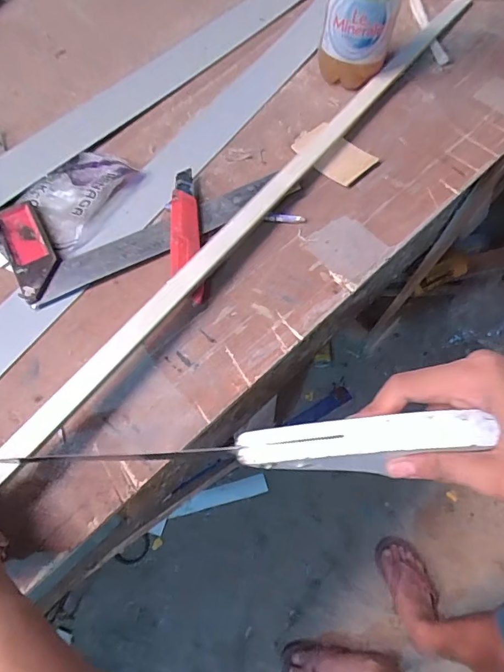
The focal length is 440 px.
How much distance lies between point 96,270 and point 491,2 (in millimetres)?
701

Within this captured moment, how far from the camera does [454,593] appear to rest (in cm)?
100.9

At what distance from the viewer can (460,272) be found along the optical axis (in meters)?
1.363

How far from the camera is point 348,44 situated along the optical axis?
0.505 m

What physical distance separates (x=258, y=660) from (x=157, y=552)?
332 millimetres

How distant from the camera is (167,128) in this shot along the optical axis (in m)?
0.531

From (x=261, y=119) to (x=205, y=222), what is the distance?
174 mm

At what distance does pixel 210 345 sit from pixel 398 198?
10.75 inches

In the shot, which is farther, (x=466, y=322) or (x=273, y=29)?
(x=466, y=322)

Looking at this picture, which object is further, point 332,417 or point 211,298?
point 332,417

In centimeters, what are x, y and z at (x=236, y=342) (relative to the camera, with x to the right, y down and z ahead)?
(-1.4, 0.6, 40.7)

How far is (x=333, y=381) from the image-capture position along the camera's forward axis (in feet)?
4.217

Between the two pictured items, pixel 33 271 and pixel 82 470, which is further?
pixel 33 271

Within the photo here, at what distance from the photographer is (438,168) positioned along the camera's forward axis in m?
0.509

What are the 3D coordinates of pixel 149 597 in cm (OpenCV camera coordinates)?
(-24.3, 61.9, 103.2)

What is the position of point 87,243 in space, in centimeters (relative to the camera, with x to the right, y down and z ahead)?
(-16.7, -9.4, 44.1)

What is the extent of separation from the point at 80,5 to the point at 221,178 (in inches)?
15.18

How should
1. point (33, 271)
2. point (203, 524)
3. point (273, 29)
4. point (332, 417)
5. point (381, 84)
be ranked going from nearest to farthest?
point (33, 271) → point (381, 84) → point (273, 29) → point (203, 524) → point (332, 417)

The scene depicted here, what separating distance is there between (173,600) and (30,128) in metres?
1.017

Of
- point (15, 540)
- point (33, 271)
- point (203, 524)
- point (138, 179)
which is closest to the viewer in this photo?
point (15, 540)

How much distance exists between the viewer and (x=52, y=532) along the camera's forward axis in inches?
13.14

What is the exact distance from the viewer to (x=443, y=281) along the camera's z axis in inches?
53.69

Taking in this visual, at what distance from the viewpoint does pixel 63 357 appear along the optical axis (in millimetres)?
398
